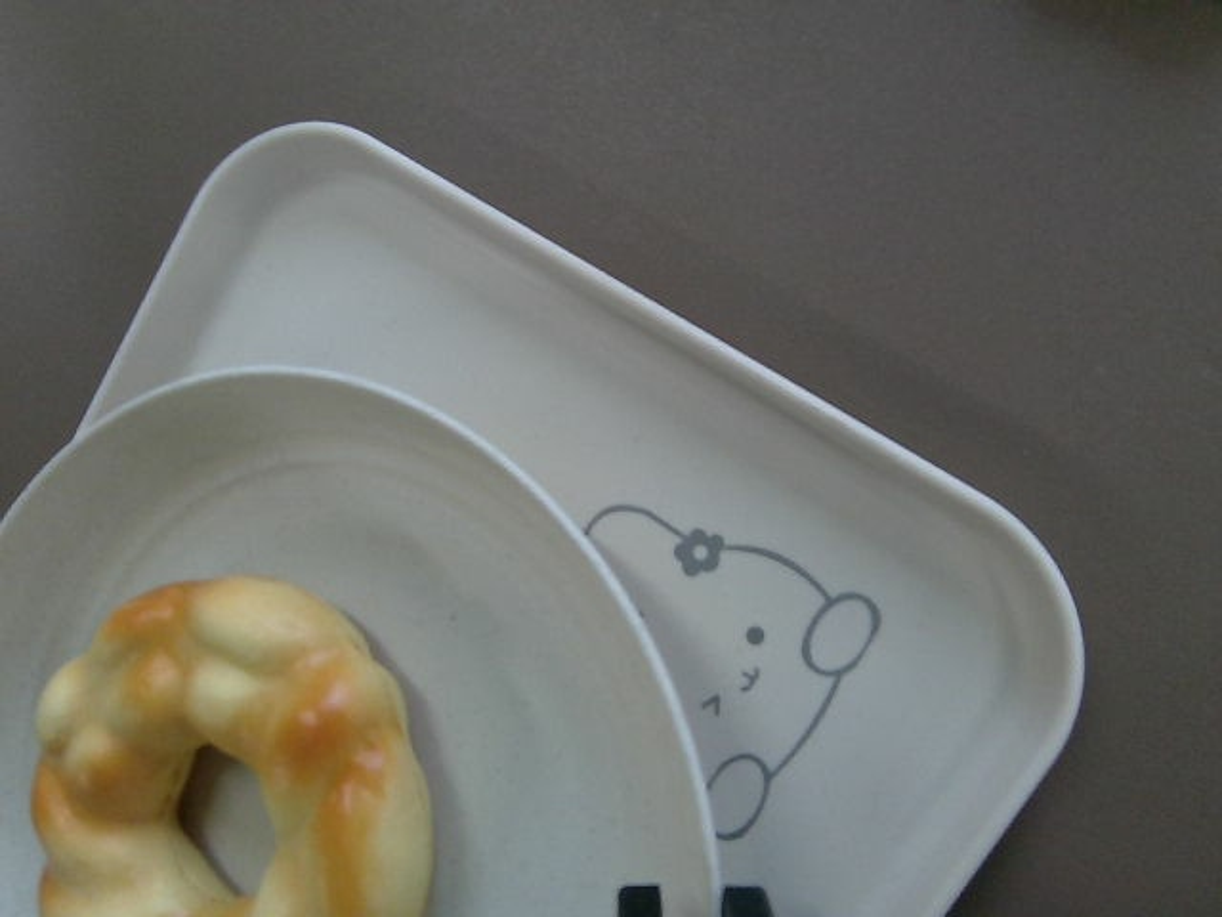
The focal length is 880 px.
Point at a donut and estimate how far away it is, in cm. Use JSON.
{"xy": [249, 667], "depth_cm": 18.8}
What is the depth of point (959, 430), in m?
0.179
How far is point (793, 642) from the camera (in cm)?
18.6
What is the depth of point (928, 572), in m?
0.179
